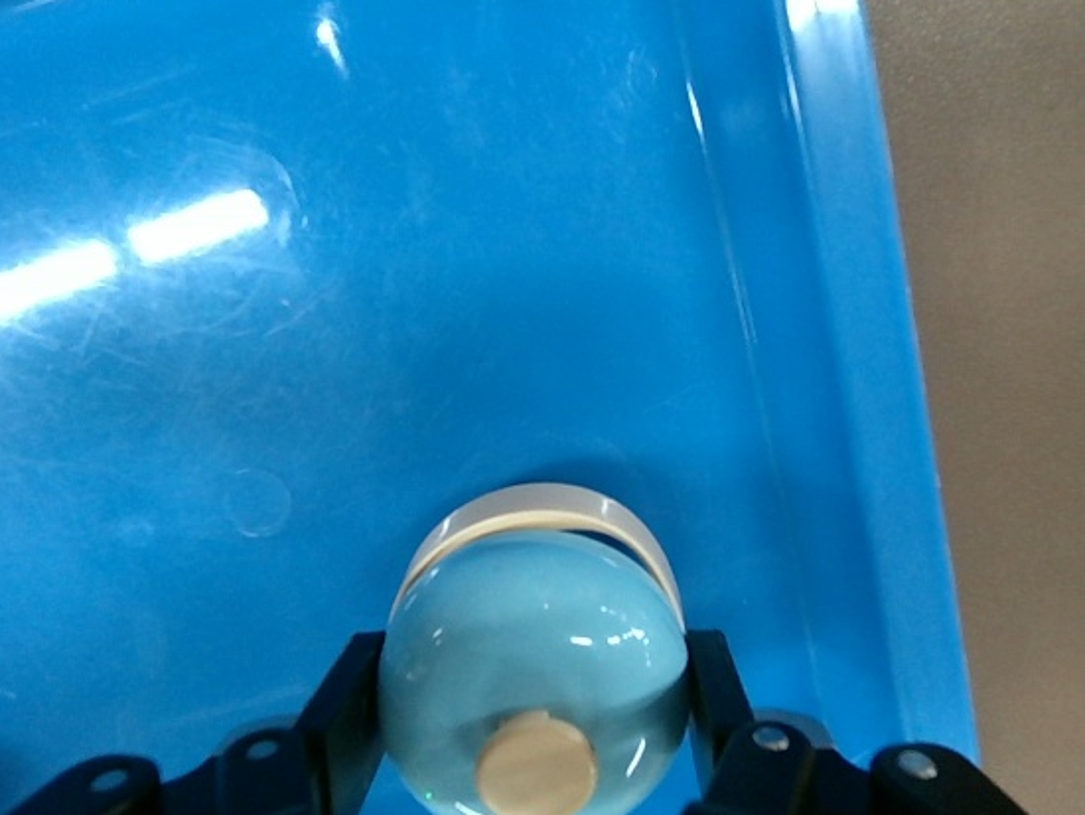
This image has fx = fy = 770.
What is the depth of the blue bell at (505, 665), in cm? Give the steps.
True size ≈ 5.3 cm
Endpoints: (381, 665), (687, 665)
Size in the image = 687 - 381 = 306 px
Distance from the camera = focal length * true size / size in the image = 770 * 5.3 / 306 = 13.3 cm
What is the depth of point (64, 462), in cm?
17.0
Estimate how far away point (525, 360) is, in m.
0.163
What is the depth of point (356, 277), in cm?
15.9
